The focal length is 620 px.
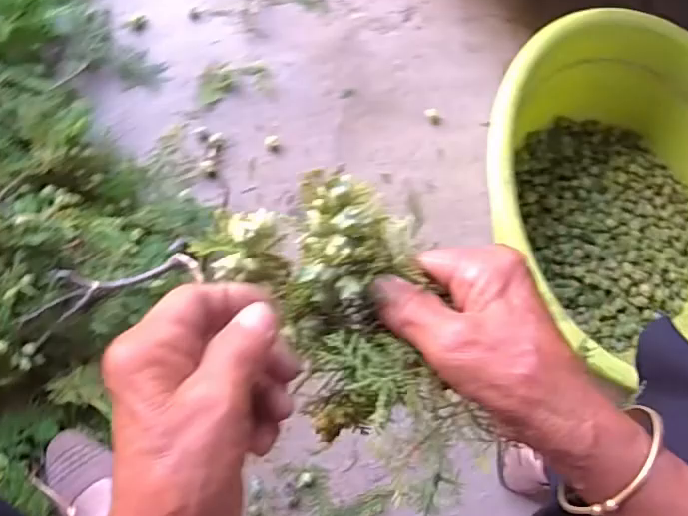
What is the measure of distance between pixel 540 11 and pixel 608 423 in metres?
0.810

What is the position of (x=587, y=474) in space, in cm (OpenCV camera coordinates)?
(11.6, 10.2, 26.0)

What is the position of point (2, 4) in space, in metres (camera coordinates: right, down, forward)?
(-0.418, -0.310, 0.629)

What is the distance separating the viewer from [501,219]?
0.606 m

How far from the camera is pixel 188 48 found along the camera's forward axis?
29.81 inches

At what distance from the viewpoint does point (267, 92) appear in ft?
2.536

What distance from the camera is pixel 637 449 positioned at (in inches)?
9.85

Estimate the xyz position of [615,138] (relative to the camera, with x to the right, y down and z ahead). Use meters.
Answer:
(0.408, -0.164, 0.838)

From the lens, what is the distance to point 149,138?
2.412 ft

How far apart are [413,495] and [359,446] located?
0.096 meters

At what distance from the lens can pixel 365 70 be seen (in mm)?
804

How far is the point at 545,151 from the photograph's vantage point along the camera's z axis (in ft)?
2.667

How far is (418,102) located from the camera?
31.89 inches

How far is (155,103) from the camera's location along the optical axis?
743mm

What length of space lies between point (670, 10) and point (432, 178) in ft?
1.918
